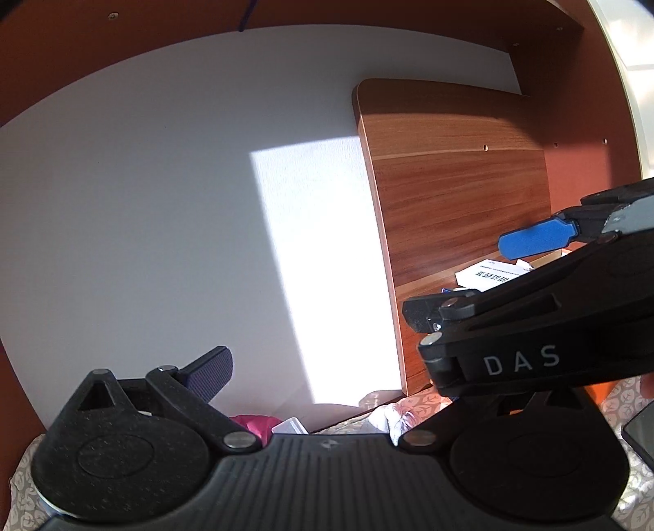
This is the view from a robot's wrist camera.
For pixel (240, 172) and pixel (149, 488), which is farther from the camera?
Pixel (240, 172)
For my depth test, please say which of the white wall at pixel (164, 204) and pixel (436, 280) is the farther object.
Pixel (436, 280)
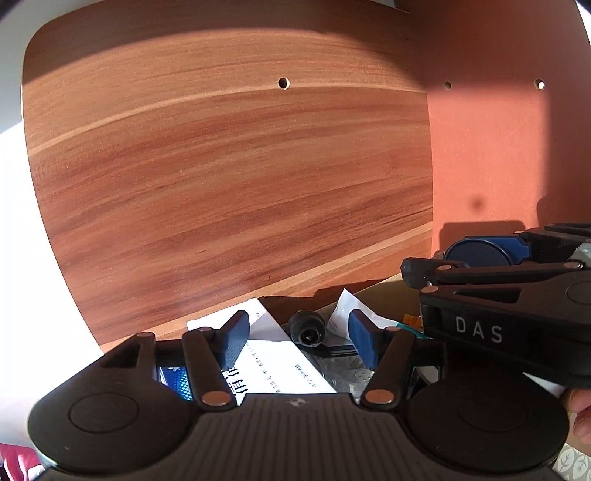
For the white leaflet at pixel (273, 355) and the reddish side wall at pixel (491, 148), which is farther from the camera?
The reddish side wall
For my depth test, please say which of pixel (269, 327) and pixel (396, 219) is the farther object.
Pixel (396, 219)
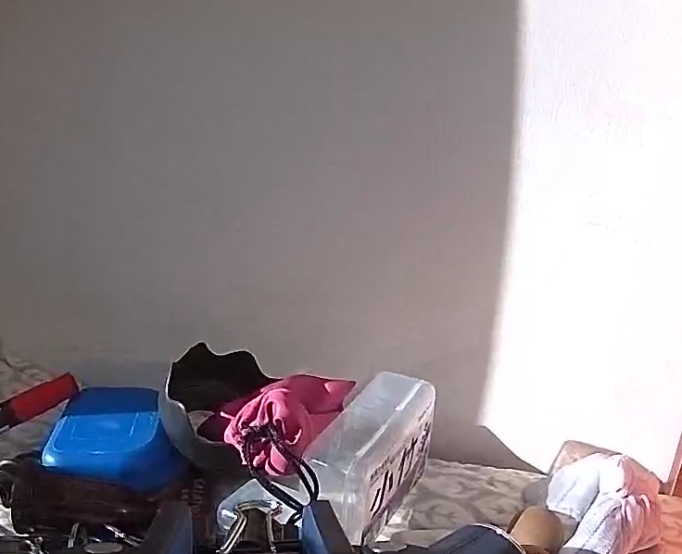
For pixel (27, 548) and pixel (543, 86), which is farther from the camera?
Pixel (543, 86)
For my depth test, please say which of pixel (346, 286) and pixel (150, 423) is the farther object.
Pixel (346, 286)
